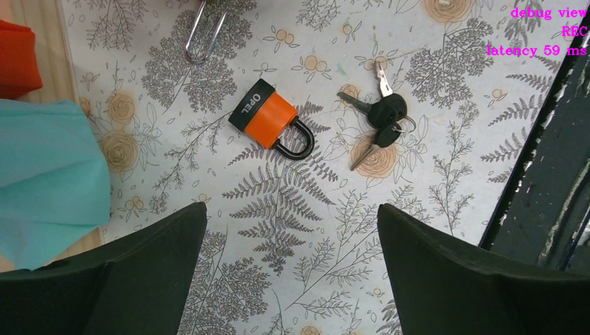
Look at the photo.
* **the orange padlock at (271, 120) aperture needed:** 4.1 cm
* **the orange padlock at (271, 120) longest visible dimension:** 7.2 cm
